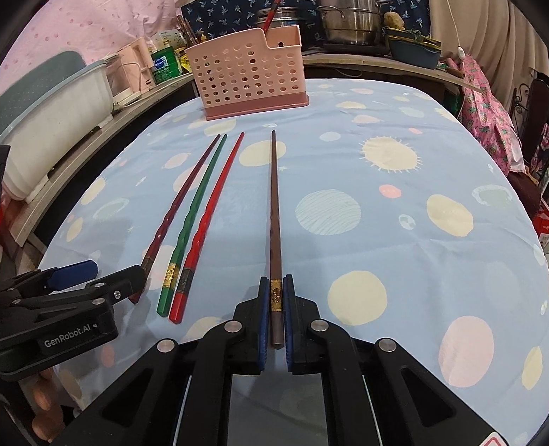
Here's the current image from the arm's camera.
<question>Please tell me whether point (401, 134) or the back counter @ (355, 61) is farther from the camera.</question>
<answer>I think the back counter @ (355, 61).</answer>
<question>Distance of point (341, 246) from the lens, in millimeters?</question>
<answer>The depth is 139 mm.</answer>
<question>Find a pink perforated utensil holder. Give the pixel, then the depth in millimeters.</question>
<answer>(250, 73), 281 mm</answer>
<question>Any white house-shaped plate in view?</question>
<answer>no</answer>
<question>Point (257, 341) — depth, in millimeters?</question>
<answer>Roughly 71 mm from the viewpoint.</answer>
<question>Give a pixel on a brown chopstick, and its distance along the optical axis in millimeters.</question>
<answer>(275, 219), 159 mm</answer>
